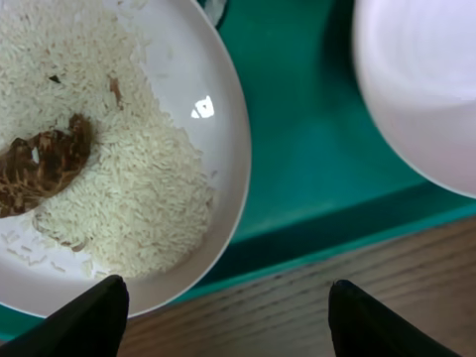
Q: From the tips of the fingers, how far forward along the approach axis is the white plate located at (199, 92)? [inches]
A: 3.0 inches or so.
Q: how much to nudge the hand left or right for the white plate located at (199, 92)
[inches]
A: Just about 0.5 inches to the left.
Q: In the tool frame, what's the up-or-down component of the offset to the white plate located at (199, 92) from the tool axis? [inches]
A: 1.7 inches up in the wrist view.
